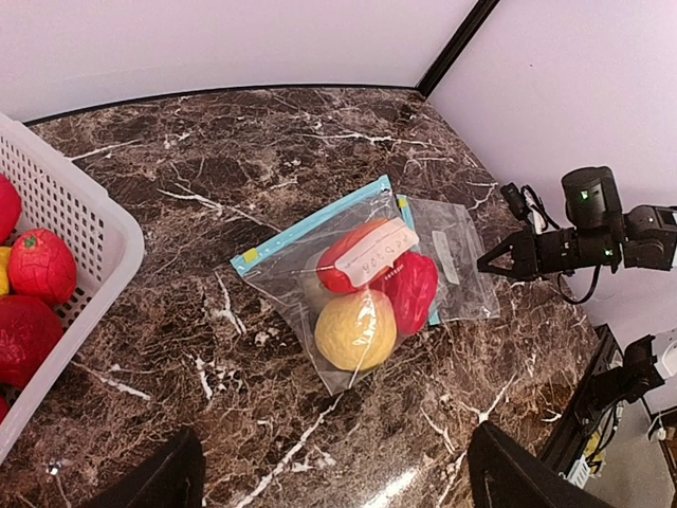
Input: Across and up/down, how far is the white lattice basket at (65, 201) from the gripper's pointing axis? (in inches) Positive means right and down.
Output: -8.7, -1.2
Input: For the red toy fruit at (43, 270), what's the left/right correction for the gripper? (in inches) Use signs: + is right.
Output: -9.0
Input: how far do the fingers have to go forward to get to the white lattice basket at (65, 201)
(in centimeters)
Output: 17.6
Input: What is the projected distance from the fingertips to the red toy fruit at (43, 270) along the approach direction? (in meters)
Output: 0.137
